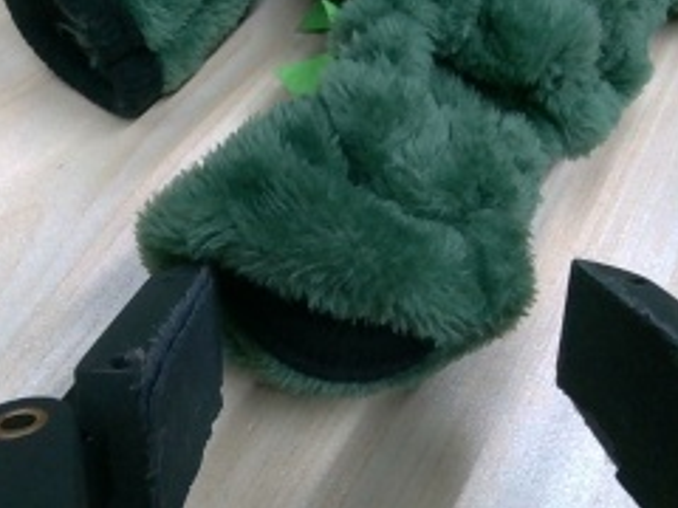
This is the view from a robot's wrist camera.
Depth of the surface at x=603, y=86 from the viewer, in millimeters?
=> The camera is 134 mm from the surface at x=603, y=86.
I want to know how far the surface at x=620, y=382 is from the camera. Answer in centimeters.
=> Roughly 8.2 cm.
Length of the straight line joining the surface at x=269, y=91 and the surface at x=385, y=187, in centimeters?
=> It's about 6.7 cm.
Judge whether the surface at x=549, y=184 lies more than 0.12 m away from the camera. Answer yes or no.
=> yes
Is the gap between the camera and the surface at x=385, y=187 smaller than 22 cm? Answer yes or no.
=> yes
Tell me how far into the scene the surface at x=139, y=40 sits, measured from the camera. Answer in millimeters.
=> 137 mm from the camera.
